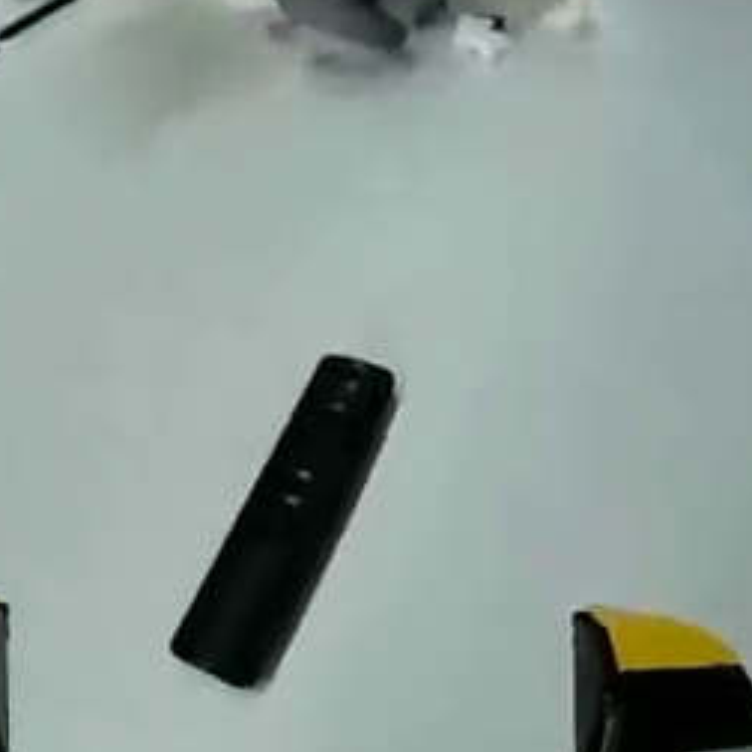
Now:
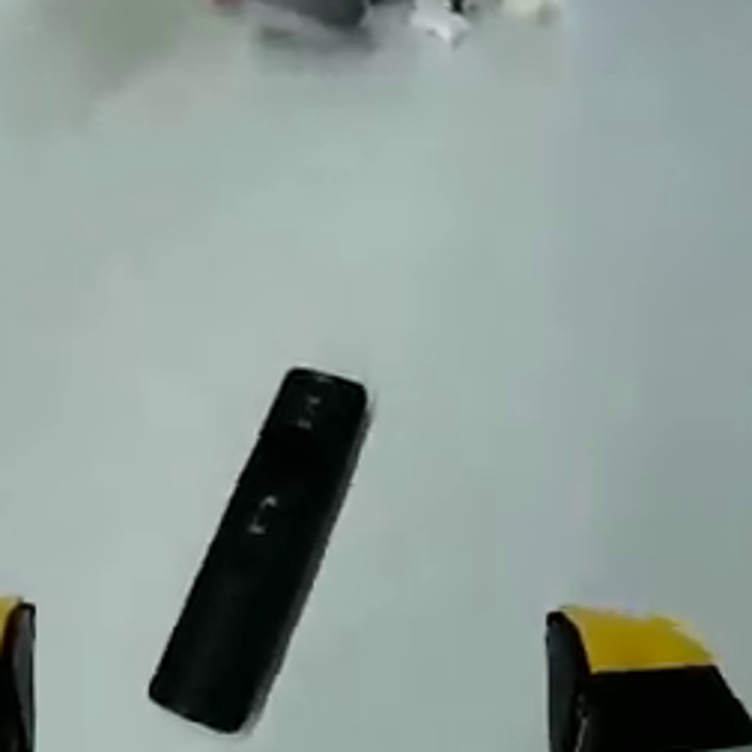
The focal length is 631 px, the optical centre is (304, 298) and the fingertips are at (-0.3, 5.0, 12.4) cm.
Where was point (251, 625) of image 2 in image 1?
[277, 589]
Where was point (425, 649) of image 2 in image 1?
[445, 620]
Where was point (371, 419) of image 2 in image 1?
[398, 401]
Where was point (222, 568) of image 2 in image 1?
[249, 536]
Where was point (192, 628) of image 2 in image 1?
[218, 589]
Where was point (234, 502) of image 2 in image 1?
[264, 477]
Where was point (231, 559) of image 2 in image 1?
[259, 528]
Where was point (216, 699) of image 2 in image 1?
[239, 654]
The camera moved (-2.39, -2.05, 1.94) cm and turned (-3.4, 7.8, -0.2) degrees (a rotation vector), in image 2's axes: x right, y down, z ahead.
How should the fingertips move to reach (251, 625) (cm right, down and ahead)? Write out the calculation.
In image 1: (277, 589)
Lens distortion: too large to triangulate
Depth ≈ 20.8 cm
Right of the camera ≈ -1.9 cm
Down from the camera ≈ 11.9 cm
Offset = (right, down, depth) − fingertips = (-1.9, 11.9, 20.8) − (-0.3, 5.0, 12.4) = (-1.6, 6.9, 8.4) cm
Would the fingertips close on that exact spot? no
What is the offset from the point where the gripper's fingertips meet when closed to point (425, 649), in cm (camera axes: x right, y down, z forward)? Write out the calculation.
In image 1: (445, 620)
Lens distortion: too large to triangulate
Depth ≈ 20.7 cm
Right of the camera ≈ 4.5 cm
Down from the camera ≈ 13.1 cm
Offset = (right, down, depth) − fingertips = (4.5, 13.1, 20.7) − (-0.3, 5.0, 12.4) = (4.8, 8.1, 8.3) cm
Would the fingertips close on that exact spot? no
